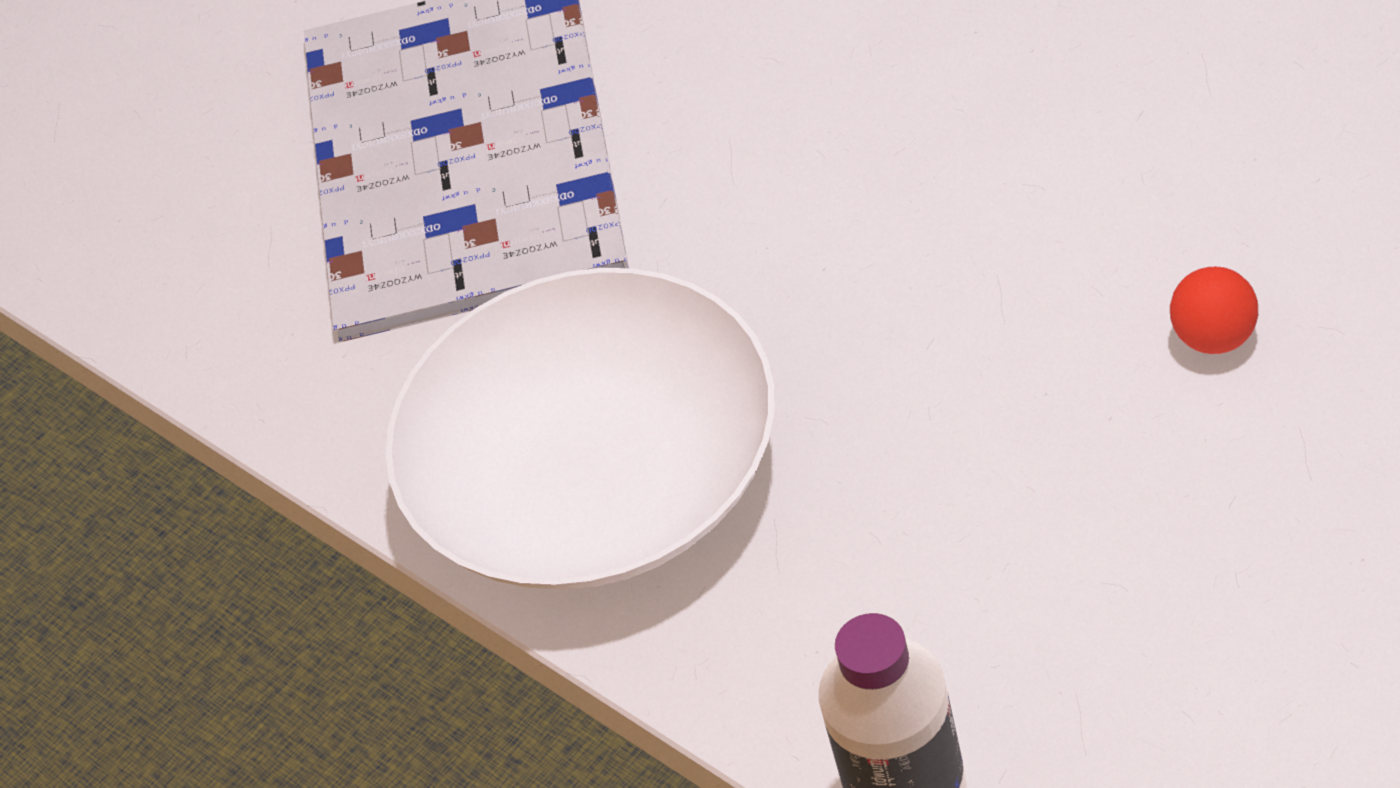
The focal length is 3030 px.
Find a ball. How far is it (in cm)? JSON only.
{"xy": [1214, 310], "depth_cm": 144.9}
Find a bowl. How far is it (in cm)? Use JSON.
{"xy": [581, 428], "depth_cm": 151.9}
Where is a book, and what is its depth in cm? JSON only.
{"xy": [456, 157], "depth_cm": 164.3}
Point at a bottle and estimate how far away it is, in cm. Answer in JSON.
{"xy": [888, 710], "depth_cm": 127.5}
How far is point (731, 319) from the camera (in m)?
1.492
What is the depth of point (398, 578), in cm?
150.3
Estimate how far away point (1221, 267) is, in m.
1.465
